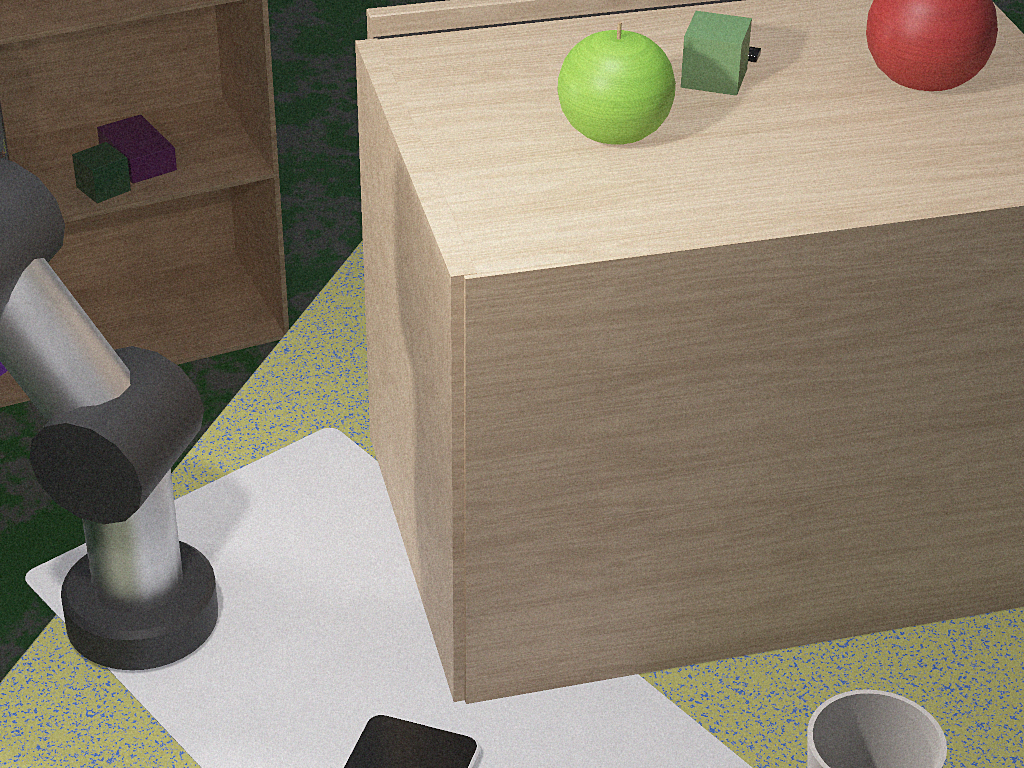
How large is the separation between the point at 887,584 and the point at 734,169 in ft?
1.020

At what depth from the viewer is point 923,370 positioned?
4.026ft

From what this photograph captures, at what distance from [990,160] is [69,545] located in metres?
1.776

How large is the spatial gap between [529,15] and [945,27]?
1.026ft

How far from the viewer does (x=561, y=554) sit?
4.080 ft

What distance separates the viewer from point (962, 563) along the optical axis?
4.390 feet

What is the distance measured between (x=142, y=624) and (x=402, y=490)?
20.0 cm

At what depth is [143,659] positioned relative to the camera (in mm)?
1311

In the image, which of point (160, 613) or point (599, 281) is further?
point (160, 613)

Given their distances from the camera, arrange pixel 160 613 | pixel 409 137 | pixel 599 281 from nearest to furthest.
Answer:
1. pixel 599 281
2. pixel 409 137
3. pixel 160 613

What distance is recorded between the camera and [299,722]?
50.66 inches

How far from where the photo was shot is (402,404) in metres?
1.338

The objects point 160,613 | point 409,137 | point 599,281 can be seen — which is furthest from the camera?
point 160,613

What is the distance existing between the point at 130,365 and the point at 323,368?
339 millimetres

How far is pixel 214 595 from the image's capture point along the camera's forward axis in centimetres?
134.0

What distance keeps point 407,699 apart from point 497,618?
90 millimetres

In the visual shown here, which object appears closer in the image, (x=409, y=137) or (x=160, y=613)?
(x=409, y=137)

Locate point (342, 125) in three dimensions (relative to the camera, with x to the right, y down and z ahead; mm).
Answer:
(-298, -455, 3606)

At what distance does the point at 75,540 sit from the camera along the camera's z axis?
2726mm

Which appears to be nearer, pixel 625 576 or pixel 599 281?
pixel 599 281

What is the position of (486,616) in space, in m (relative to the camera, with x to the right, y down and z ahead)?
(-0.016, 0.143, 1.259)

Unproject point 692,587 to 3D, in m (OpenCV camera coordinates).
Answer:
(0.114, 0.128, 1.289)

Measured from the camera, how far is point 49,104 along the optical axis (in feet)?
9.775
